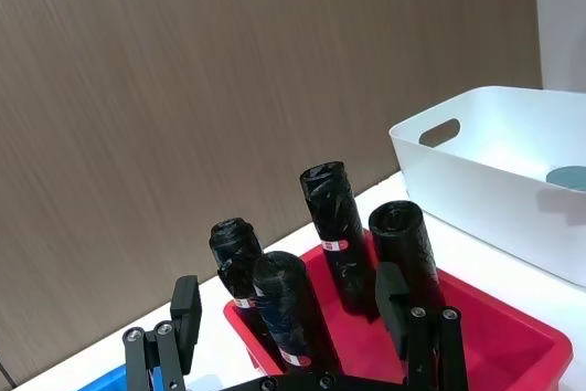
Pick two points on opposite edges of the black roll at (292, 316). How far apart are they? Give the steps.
Physical span ≈ 3.8 cm
Edges: (267, 325), (318, 307)
Span in the image = √((318 - 267)² + (325 - 307)²) = 54 px
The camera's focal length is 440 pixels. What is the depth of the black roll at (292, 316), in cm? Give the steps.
Depth = focal length × physical span / span in the image = 440 × 3.8 / 54 = 31.0 cm
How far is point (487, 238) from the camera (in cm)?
49.5
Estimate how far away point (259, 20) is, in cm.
57.2
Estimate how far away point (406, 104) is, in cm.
71.4
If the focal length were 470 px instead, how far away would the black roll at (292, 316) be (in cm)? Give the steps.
Depth = focal length × physical span / span in the image = 470 × 3.8 / 54 = 33.1 cm
